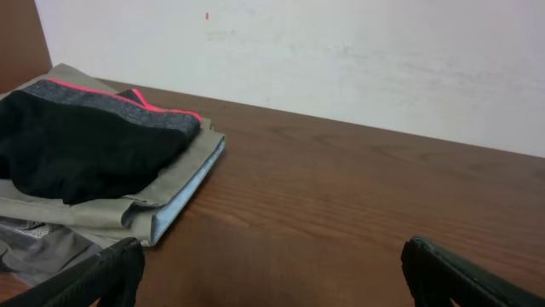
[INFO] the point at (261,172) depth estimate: 416 millimeters
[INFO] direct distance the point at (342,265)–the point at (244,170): 193 millimeters
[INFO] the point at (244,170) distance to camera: 414 millimeters
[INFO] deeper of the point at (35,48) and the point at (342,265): The point at (35,48)
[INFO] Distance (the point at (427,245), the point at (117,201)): 248 millimeters
